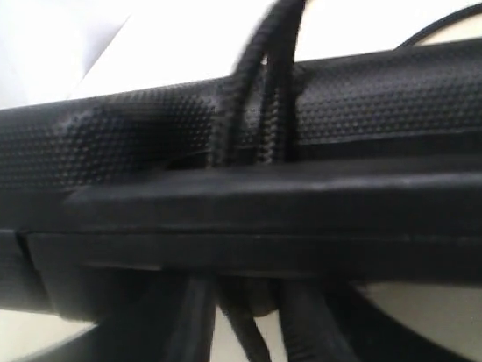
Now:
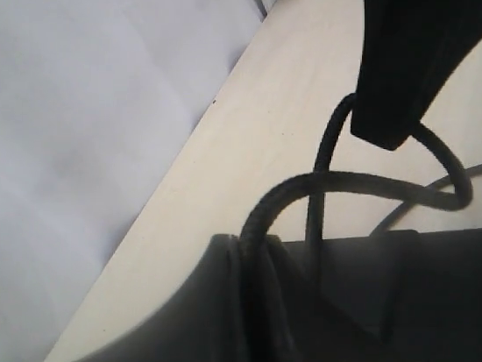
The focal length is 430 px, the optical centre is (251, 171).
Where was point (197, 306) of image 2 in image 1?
on the gripper
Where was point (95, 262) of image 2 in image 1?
[73, 70]
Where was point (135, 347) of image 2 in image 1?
on the gripper
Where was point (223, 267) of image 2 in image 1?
on the gripper
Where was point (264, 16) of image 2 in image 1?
out of view
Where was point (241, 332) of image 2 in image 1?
on the gripper
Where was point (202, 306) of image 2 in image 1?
on the gripper
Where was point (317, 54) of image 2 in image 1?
out of view
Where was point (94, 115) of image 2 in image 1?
out of view
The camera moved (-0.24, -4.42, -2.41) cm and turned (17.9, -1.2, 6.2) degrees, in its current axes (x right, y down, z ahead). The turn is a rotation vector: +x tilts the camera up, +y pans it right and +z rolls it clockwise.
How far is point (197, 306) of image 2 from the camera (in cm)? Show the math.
Same point in image 1: it moves with the camera, so can't triangulate
Depth by eye ≈ 7.8 cm
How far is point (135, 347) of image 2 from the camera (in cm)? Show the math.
Same point in image 1: it moves with the camera, so can't triangulate
Depth by eye ≈ 6.3 cm
